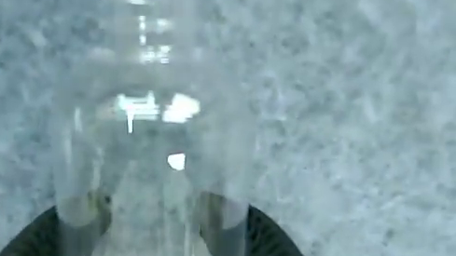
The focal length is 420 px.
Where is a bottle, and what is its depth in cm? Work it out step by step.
Location: (154, 133)
Edge pixels: (54, 148), (250, 148)
Apparent span = 250 - 54 = 196 px
Physical span ≈ 5.1 cm
Distance = focal length * physical span / apparent span = 420 * 5.1 / 196 = 10.9 cm
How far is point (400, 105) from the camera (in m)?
0.114
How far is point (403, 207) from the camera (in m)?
0.120
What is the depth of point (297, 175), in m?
0.117
